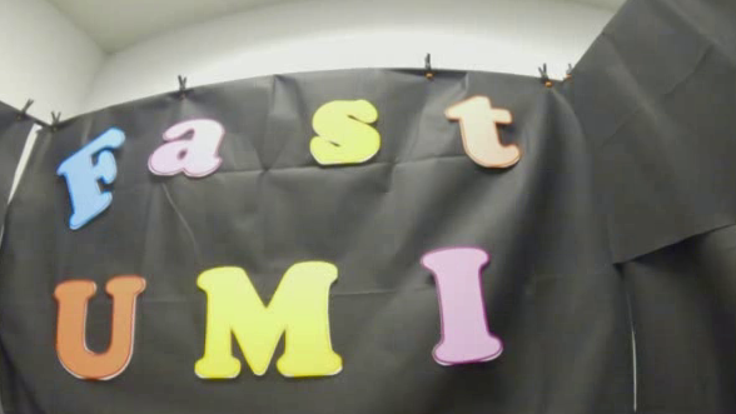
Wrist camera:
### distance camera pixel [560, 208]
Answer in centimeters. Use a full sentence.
Looking through the camera, pixel [560, 208] is about 105.5 cm away.

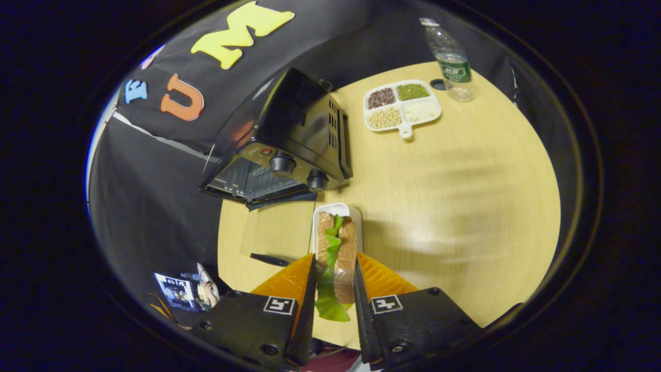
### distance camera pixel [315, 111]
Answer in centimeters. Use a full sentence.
Looking through the camera, pixel [315, 111] is about 25.6 cm away.

